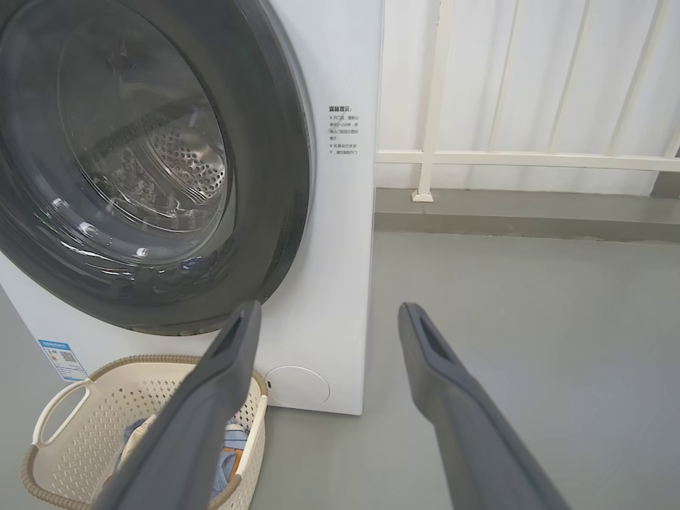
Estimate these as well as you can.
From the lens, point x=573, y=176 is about 1.259 meters away.
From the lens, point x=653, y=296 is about 0.877 meters away.
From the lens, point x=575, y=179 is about 1.263 meters away.
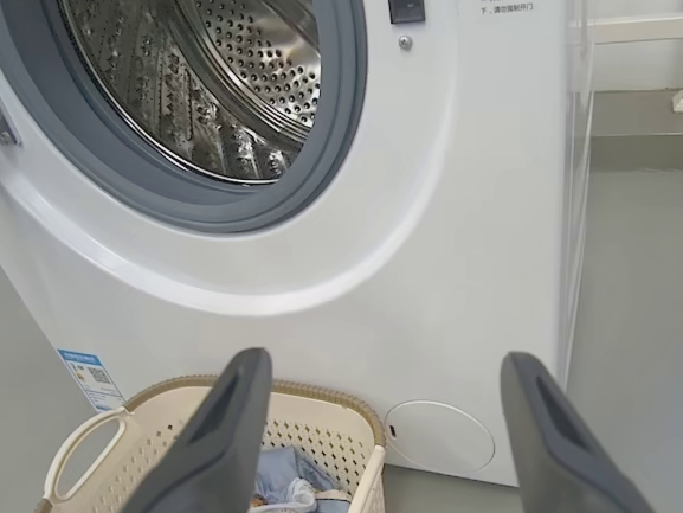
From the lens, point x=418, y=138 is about 0.389 meters away.
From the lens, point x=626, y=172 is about 1.056 meters away.
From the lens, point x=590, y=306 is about 0.760 meters away.
